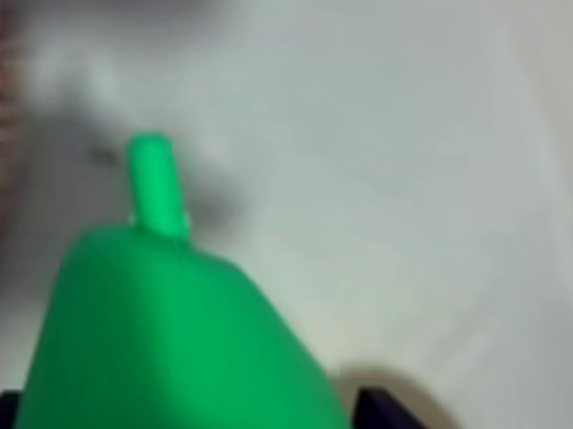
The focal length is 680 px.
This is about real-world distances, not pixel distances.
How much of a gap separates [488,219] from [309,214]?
4.77 inches

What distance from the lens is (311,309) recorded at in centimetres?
34.3

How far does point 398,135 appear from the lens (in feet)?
1.173

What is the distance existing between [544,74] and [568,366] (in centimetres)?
20.0

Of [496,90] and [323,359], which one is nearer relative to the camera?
[323,359]

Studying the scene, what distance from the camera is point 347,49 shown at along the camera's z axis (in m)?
0.339

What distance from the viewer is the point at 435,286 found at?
37.8 centimetres

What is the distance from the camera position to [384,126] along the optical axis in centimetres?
35.3

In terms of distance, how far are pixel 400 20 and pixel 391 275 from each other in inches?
5.40

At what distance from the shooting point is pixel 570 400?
0.447m

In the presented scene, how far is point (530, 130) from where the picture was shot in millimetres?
401

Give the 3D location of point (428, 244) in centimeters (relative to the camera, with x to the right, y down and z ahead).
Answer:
(7.9, 1.6, 37.3)

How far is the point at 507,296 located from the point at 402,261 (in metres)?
0.088

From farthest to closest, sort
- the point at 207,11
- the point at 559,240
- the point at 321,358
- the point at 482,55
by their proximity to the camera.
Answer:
the point at 559,240 → the point at 482,55 → the point at 321,358 → the point at 207,11

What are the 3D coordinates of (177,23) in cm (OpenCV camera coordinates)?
(-4.8, -8.7, 29.9)

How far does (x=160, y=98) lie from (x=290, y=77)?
6.6 cm

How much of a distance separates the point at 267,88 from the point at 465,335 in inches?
7.41

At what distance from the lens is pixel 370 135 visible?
34.9 centimetres

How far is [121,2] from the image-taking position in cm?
28.6

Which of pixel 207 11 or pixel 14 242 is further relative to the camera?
pixel 207 11

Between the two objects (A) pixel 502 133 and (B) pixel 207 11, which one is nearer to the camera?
(B) pixel 207 11

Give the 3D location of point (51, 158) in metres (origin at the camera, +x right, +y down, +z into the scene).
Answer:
(-0.100, -0.025, 0.279)

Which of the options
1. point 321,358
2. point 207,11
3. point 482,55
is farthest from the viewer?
point 482,55
